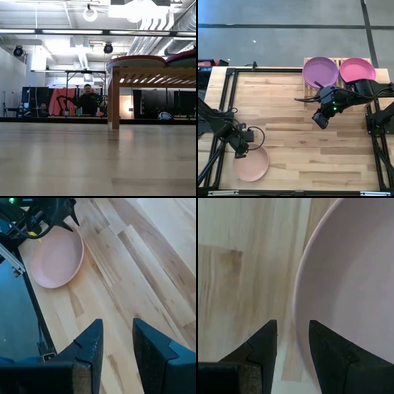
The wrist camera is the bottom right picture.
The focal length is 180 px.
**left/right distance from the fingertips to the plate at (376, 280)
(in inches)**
right by 2.7 inches

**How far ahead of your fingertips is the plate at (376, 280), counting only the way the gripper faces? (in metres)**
0.044 metres

